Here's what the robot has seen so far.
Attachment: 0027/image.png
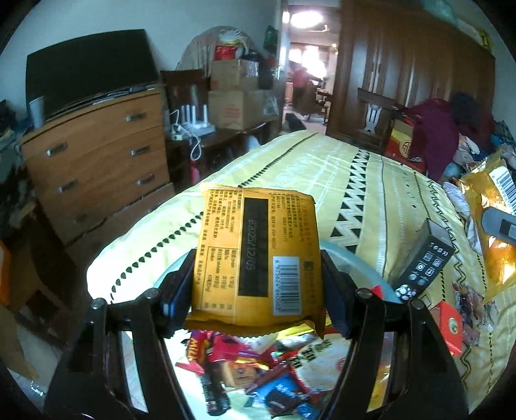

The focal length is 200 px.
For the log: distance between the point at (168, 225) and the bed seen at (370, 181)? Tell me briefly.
The distance is about 80.1 cm.

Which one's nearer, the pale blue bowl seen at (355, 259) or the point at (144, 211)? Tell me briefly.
Looks like the pale blue bowl seen at (355, 259).

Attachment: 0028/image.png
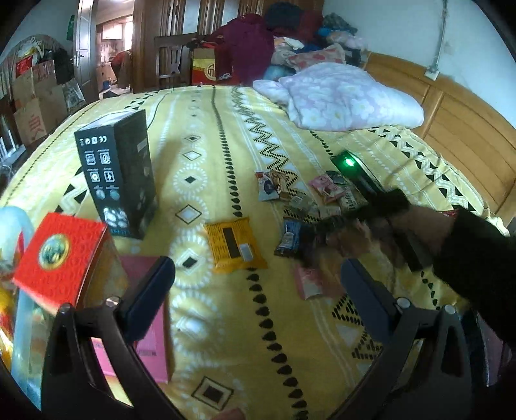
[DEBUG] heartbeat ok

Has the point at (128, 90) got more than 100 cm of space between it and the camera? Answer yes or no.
Yes

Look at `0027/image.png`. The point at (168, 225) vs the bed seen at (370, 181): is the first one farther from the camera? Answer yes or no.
No

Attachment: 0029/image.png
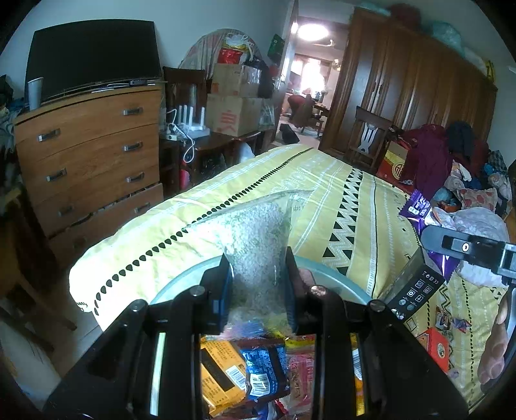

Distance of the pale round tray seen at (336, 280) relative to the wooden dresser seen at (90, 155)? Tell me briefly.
I get 97.3 cm.

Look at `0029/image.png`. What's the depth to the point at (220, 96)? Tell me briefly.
It's 134.8 cm away.

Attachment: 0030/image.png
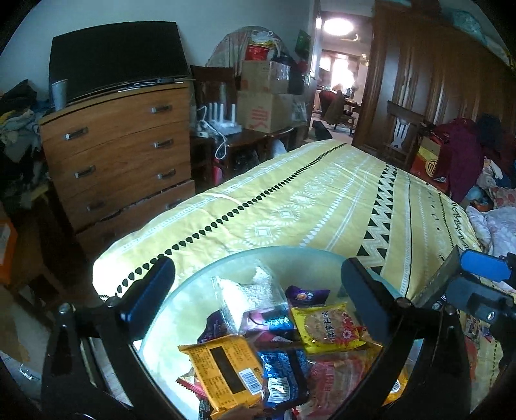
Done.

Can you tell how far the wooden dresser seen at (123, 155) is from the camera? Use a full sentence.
The camera is 73.3 cm from the wooden dresser seen at (123, 155).

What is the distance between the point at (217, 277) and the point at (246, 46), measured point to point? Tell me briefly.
It's about 178.7 cm.

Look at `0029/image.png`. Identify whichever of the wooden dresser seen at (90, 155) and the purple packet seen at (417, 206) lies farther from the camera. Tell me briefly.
The wooden dresser is the farther one.

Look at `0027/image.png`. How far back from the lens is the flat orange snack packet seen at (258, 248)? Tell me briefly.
Roughly 10.0 cm from the viewpoint.

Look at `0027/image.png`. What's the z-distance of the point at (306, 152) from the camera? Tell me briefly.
Somewhere near 90.5 cm.

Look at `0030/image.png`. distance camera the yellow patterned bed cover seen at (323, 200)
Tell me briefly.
Approximately 57.9 cm.

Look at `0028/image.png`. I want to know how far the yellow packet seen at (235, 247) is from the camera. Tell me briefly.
Roughly 28.3 cm.

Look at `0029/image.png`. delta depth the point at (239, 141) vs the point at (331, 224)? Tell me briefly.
It's 92.5 cm deeper.

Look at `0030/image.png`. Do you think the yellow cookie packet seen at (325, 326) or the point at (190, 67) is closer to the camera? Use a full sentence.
The yellow cookie packet seen at (325, 326) is nearer the lens.

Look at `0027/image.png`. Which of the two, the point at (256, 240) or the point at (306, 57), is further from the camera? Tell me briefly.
The point at (306, 57) is the farther one.

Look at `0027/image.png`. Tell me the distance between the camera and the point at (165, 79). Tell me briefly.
It's 107.4 cm away.

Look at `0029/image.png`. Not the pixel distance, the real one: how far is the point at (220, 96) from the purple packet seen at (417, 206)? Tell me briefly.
That's roughly 154.1 cm.

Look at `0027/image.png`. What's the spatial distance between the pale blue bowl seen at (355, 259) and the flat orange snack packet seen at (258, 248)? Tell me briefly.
24.7 cm

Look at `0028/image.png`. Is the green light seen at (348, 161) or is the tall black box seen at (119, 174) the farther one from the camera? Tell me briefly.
The green light is further away.

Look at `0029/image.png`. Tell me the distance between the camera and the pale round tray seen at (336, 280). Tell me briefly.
I'd say 27.9 cm.

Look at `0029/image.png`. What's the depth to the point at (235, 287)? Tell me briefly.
The depth is 9.3 cm.

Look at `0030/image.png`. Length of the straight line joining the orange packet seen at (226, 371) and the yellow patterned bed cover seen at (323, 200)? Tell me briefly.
I get 52.8 cm.

